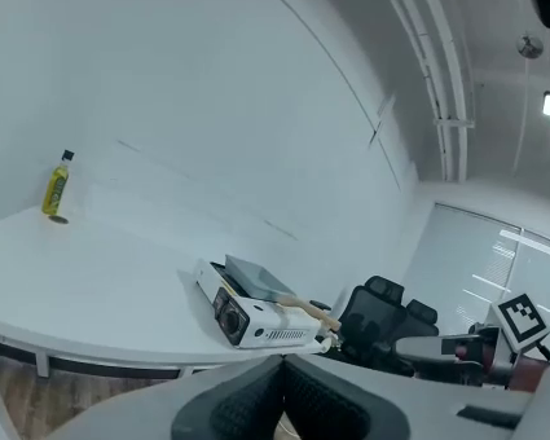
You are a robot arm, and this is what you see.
### Tell me the depth offset from the stove at (x=247, y=317) to the surface at (x=168, y=291). Give it in inches. Format: JSON
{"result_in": 4.2}

### Range to the surface at (x=417, y=328), in inches? Format: JSON
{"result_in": 61.7}

### Is the surface at (x=174, y=357) out past 20 inches from the camera? Format: JSON
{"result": false}

